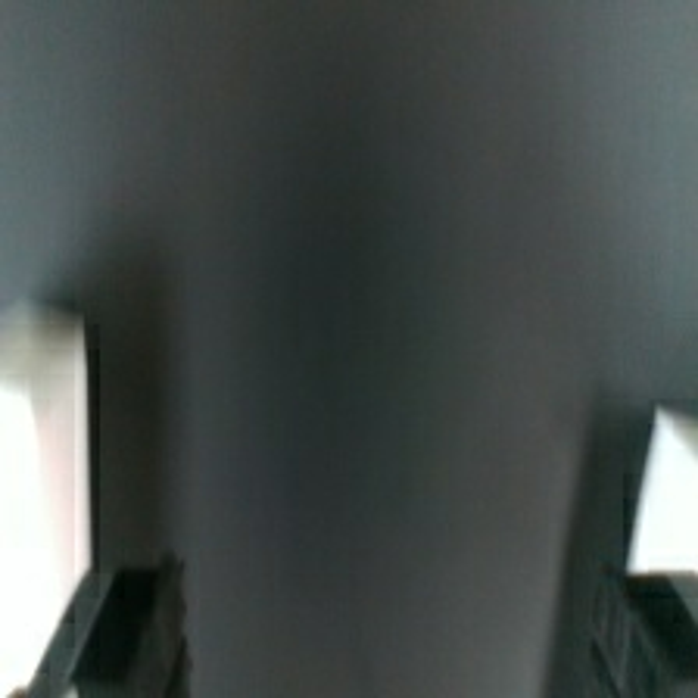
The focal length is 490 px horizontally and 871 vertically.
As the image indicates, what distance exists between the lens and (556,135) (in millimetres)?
164

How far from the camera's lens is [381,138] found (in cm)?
16.5

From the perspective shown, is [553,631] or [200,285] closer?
[200,285]

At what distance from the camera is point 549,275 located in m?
0.172

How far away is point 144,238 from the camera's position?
0.558ft

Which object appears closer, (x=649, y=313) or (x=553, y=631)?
(x=649, y=313)

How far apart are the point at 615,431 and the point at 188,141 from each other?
16.2 centimetres

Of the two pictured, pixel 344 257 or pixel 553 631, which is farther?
pixel 553 631

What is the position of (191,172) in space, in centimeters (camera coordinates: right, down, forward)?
(-5.5, -3.2, 16.6)

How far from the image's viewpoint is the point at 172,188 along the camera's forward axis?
16.7cm

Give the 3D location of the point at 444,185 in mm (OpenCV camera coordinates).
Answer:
(31, -30, 167)

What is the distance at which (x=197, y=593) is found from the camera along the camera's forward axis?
0.193 metres

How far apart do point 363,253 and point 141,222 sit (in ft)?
0.250

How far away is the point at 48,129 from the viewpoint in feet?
0.537

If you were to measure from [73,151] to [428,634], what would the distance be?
163 millimetres

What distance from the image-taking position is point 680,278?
17.2cm

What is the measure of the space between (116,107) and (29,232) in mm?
40

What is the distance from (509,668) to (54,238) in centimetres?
19.3

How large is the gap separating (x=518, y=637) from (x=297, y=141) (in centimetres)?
13.8

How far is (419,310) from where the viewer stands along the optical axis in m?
0.174

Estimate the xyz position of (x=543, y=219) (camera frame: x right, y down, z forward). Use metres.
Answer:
(0.065, -0.024, 0.169)
